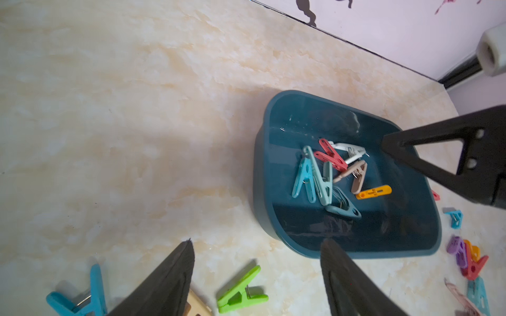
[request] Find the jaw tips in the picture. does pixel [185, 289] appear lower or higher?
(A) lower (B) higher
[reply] A
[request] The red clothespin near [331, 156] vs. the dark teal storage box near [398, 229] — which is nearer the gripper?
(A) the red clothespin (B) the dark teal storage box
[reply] A
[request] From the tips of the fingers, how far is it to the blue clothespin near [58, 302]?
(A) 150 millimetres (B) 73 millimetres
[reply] A
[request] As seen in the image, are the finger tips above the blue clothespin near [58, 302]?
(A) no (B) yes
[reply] B
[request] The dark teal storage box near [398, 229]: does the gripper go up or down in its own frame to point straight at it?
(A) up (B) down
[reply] B
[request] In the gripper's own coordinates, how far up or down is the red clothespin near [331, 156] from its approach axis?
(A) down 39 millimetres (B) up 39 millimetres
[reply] A
